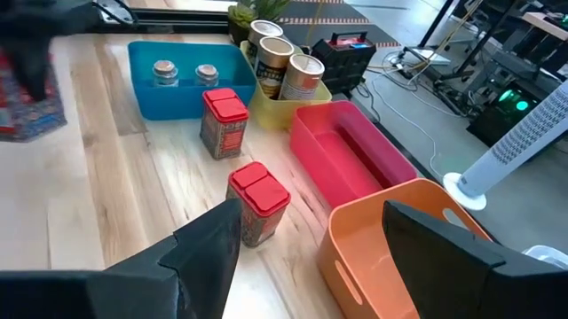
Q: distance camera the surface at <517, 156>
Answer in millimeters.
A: 1573 millimeters.
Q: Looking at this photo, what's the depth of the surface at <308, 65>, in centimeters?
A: 47.0 centimeters.
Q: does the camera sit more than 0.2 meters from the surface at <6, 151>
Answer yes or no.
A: Yes.
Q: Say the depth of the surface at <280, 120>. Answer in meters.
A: 0.492 meters.
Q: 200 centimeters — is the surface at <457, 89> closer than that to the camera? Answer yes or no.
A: No.
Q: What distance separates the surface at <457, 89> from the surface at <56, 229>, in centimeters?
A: 340.8 centimeters.
